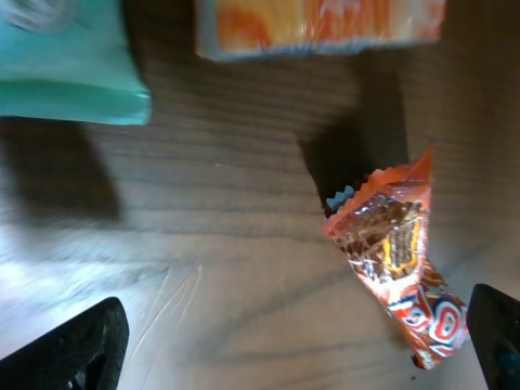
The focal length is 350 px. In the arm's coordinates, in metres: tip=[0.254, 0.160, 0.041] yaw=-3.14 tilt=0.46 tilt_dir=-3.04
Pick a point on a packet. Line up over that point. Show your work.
Packet: pixel (247, 27)
Where the gripper would land: (230, 237)
Offset right in the image ≈ 0.000 m
Offset up in the image ≈ 0.073 m
Image right, in the arm's axes = (cos(yaw), sin(yaw)) = (cos(-3.14), sin(-3.14)) = (-1.000, -0.002)
Image up, in the arm's axes = (-sin(yaw), cos(yaw)) = (0.002, -1.000)
Move = offset right × image right + offset up × image up = 0.000 × (-1.000, -0.002) + 0.073 × (0.002, -1.000) = (0.000, -0.073) m
Target = tip + move = (0.254, 0.160) + (0.000, -0.073) = (0.254, 0.087) m
Distance to move = √(0.000² + (-0.073)²) = 0.073 m
Lined up before the move (within 0.02 m)? 0.073 ≥ 0.02, so no
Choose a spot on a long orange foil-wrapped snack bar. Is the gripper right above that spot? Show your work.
Long orange foil-wrapped snack bar: pixel (375, 228)
Where the gripper would land: (230, 237)
Offset right in the image ≈ 0.051 m
Offset up in the image ≈ 0.004 m
Image right, in the arm's axes = (cos(yaw), sin(yaw)) = (cos(-3.14), sin(-3.14)) = (-1.000, -0.002)
Image up, in the arm's axes = (-sin(yaw), cos(yaw)) = (0.002, -1.000)
Move = offset right × image right + offset up × image up = 0.051 × (-1.000, -0.002) + 0.004 × (0.002, -1.000) = (-0.051, -0.004) m
Target = tip + move = (0.254, 0.160) + (-0.051, -0.004) = (0.203, 0.156) m
Distance to move = √((-0.051)² + (-0.004)²) = 0.051 m
Lined up (within 0.02 m)? 0.051 ≥ 0.02, so no
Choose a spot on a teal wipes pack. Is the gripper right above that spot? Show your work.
Teal wipes pack: pixel (40, 65)
Where the gripper would land: (230, 237)
Offset right in the image ≈ -0.048 m
Offset up in the image ≈ 0.064 m
Image right, in the arm's axes = (cos(yaw), sin(yaw)) = (cos(-3.14), sin(-3.14)) = (-1.000, -0.002)
Image up, in the arm's axes = (-sin(yaw), cos(yaw)) = (0.002, -1.000)
Move = offset right × image right + offset up × image up = -0.048 × (-1.000, -0.002) + 0.064 × (0.002, -1.000) = (0.048, -0.064) m
Target = tip + move = (0.254, 0.160) + (0.048, -0.064) = (0.302, 0.096) m
Distance to move = √(0.048² + (-0.064)²) = 0.080 m
Lined up (within 0.02 m)? 0.080 ≥ 0.02, so no
